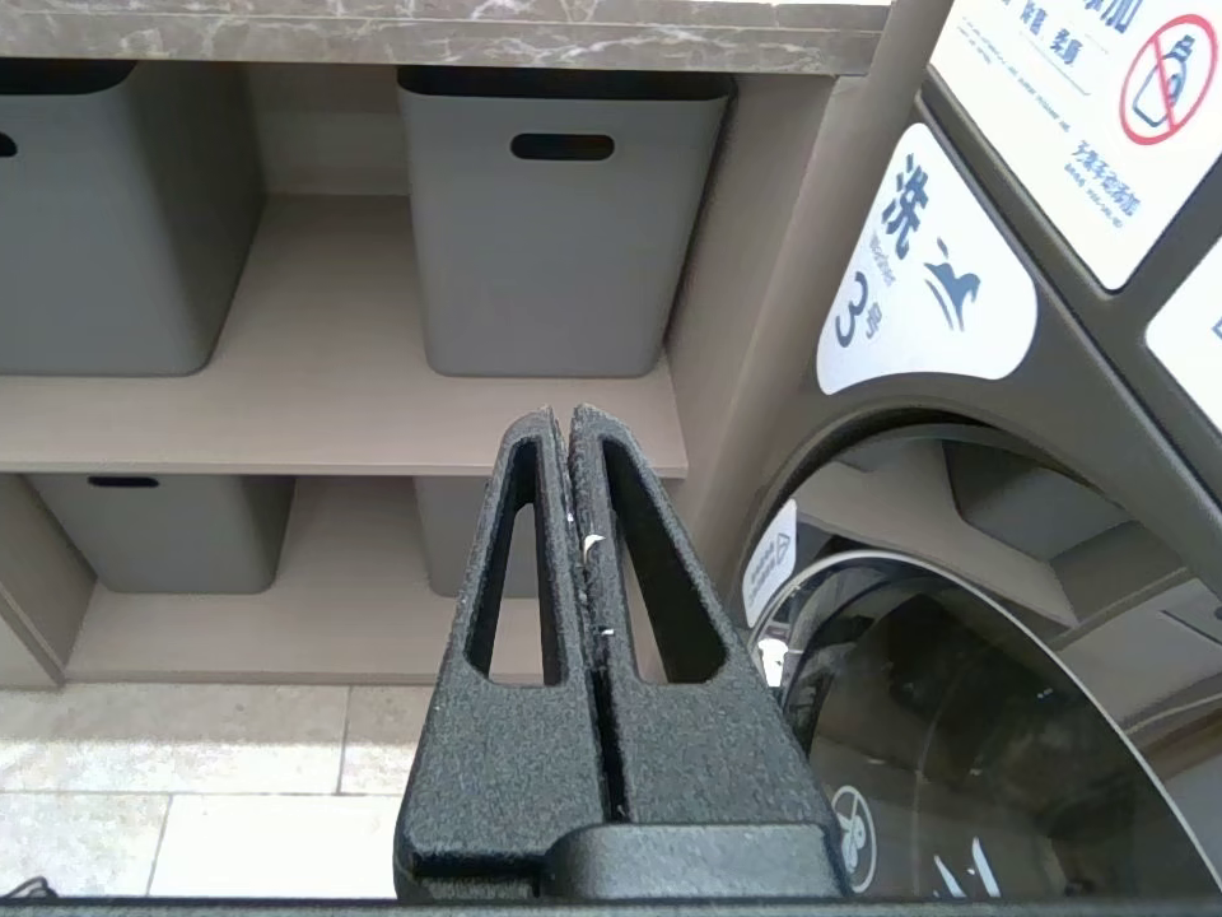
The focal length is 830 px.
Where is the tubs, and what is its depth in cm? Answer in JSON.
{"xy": [558, 217], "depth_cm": 67.5}
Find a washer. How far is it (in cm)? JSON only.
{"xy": [952, 713], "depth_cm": 36.2}
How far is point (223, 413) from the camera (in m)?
0.790
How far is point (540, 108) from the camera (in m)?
0.603
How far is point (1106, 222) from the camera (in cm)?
25.4
